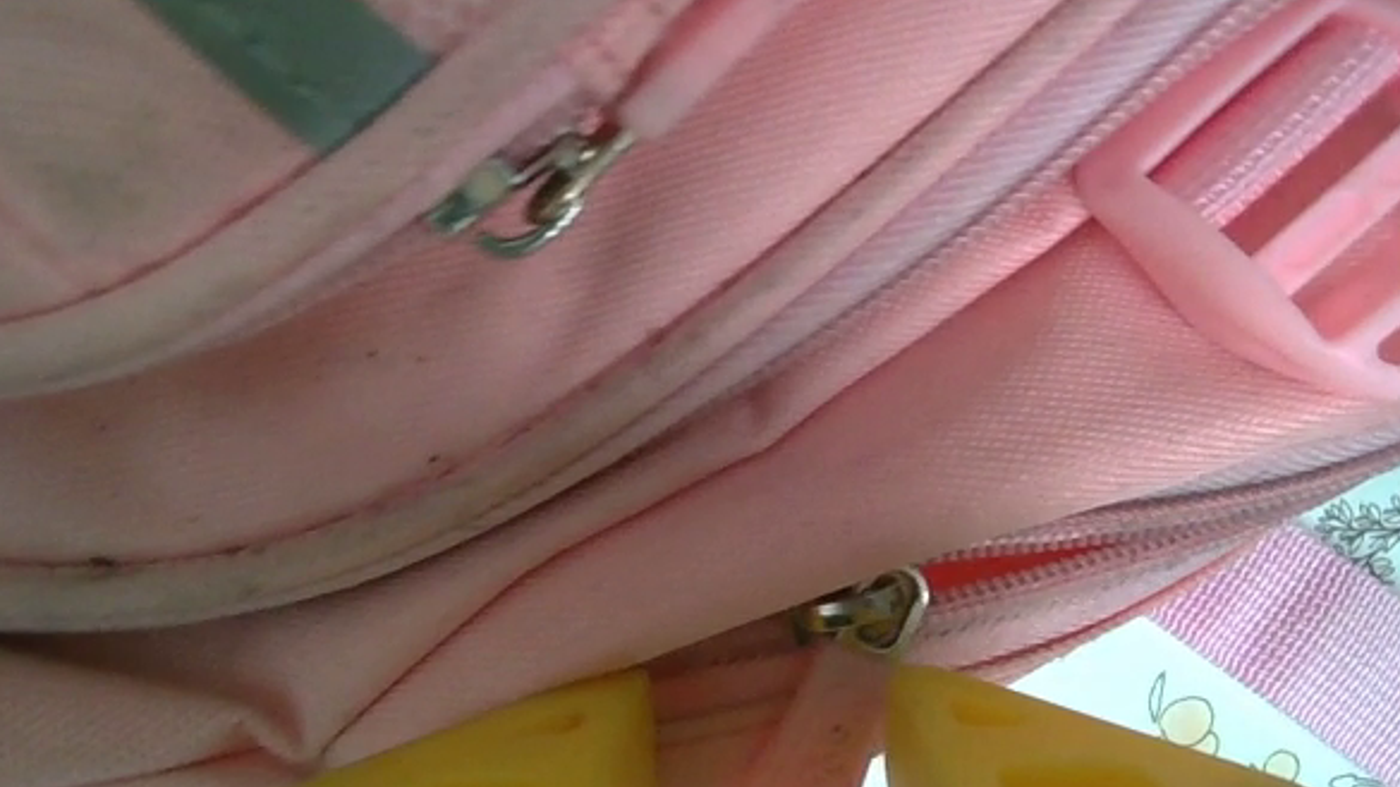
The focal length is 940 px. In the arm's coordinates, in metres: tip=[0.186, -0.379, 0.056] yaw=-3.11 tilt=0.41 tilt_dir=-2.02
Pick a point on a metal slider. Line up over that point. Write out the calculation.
Metal slider: at (860, 611)
Where the gripper would land: (772, 708)
Error right in the picture ~ 0.008 m
Error up in the picture ~ 0.010 m
Picture right, in the arm's axes = (cos(yaw), sin(yaw)) = (cos(-3.11), sin(-3.11)) = (-1.000, -0.032)
Picture up, in the arm's axes = (-sin(yaw), cos(yaw)) = (0.032, -1.000)
Move = error right * picture right + error up * picture up = 0.008 * (-1.000, -0.032) + 0.010 * (0.032, -1.000) = (-0.008, -0.010) m
Goal = tip + move = (0.186, -0.379) + (-0.008, -0.010) = (0.178, -0.389) m
Length of the move = sqrt((-0.008)**2 + (-0.010)**2) = 0.013 m
Lined up before moving (within 0.02 m)? 0.013 < 0.02, so yes
